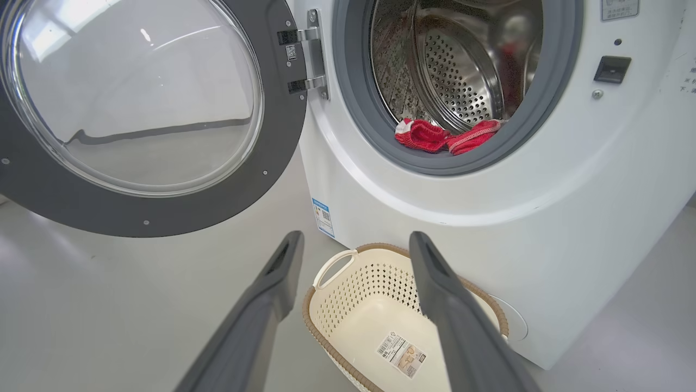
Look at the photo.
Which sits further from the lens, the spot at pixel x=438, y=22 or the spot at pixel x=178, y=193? the spot at pixel x=438, y=22
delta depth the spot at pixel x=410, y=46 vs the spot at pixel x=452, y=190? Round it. 27 centimetres
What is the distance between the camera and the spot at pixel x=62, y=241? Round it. 86 centimetres
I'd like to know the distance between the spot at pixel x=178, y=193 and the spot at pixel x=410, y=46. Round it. 63 centimetres
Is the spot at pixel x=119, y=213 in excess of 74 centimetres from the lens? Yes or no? no
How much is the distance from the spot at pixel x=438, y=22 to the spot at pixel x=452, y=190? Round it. 48 centimetres
